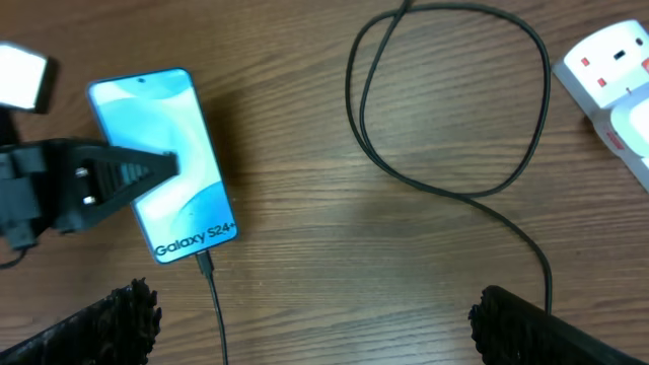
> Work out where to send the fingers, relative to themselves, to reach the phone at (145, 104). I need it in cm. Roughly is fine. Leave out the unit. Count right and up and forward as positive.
-14, 2, 19
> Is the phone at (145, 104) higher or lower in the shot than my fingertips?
higher
